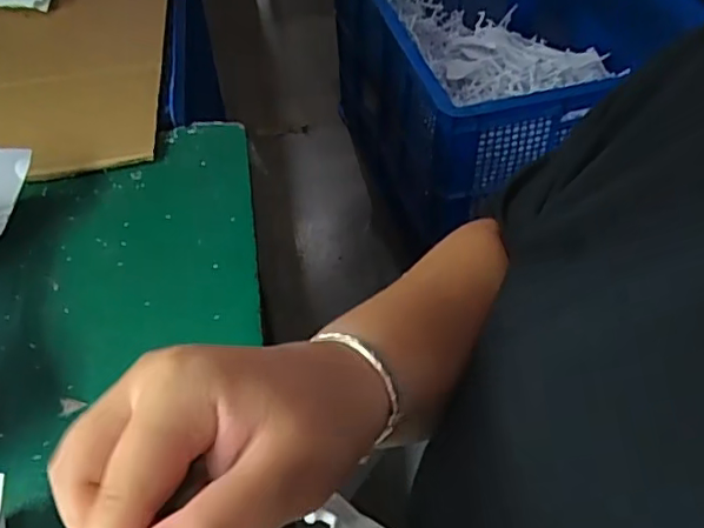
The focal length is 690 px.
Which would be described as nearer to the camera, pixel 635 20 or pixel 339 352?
pixel 339 352

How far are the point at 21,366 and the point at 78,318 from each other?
0.05 m

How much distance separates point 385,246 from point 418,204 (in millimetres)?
164

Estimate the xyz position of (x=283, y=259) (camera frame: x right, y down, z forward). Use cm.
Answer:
(-14.7, -1.0, 144.2)

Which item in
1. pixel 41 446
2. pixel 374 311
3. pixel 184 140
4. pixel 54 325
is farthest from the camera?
pixel 184 140

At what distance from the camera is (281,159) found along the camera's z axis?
71.77 inches

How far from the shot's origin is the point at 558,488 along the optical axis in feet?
1.06

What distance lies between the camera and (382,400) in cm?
26.9

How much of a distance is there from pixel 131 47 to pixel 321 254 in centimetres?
72.9

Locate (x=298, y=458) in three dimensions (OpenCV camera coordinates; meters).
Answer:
(-0.018, 0.063, 0.222)

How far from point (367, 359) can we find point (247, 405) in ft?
0.22

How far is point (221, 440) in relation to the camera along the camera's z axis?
0.739ft

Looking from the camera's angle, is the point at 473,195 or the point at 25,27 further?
the point at 473,195

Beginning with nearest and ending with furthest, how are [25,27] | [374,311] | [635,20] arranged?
[374,311]
[25,27]
[635,20]

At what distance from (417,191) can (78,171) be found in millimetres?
969

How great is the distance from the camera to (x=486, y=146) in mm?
1182

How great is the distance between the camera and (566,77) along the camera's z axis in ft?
4.75

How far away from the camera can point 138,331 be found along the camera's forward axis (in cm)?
51.9

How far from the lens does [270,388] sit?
0.23m

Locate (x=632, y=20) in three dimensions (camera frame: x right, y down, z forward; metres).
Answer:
(0.620, -0.541, 1.555)

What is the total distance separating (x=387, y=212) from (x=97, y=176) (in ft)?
3.30

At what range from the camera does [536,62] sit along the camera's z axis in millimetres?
1441

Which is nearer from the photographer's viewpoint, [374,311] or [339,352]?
[339,352]
